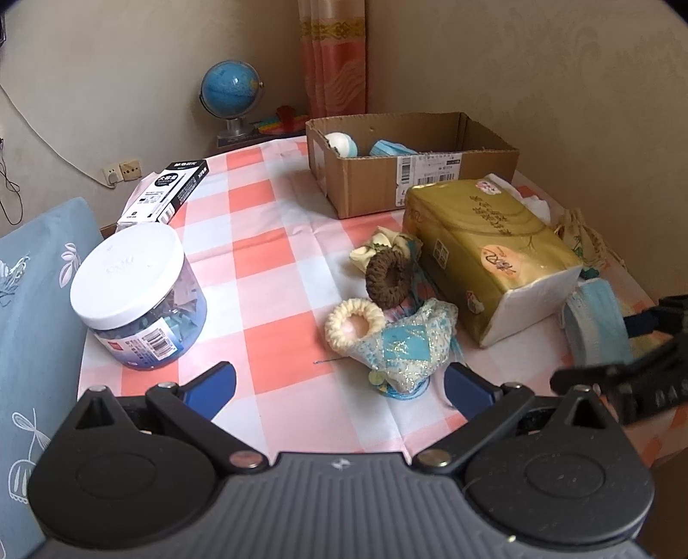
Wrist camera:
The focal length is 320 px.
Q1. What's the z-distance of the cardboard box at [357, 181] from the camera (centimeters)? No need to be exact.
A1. Depth: 29 centimeters.

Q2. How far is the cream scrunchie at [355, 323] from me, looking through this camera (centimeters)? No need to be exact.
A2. Around 23 centimeters.

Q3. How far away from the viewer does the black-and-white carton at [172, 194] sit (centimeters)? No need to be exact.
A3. The camera is 35 centimeters from the black-and-white carton at [172, 194].

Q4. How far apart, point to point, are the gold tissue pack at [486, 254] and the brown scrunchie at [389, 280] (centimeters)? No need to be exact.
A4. It's about 8 centimeters.

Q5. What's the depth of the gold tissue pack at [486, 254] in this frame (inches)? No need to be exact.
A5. It's 8 inches away.

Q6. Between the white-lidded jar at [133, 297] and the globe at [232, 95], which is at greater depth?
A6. Farther: the globe

